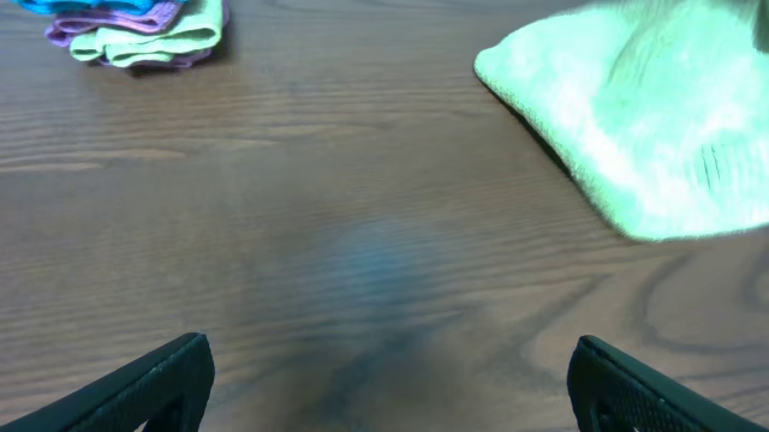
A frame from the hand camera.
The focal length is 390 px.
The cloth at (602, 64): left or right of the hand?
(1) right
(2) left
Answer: (1) right
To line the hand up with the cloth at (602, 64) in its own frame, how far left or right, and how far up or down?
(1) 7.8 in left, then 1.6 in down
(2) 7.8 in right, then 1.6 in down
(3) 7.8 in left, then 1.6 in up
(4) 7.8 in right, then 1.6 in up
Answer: (4) 7.8 in right, then 1.6 in up
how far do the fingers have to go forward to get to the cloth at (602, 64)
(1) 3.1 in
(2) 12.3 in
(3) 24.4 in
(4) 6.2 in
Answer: (2) 12.3 in
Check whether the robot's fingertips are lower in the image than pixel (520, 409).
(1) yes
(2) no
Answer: (2) no
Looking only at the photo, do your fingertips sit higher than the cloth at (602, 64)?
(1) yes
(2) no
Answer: (2) no
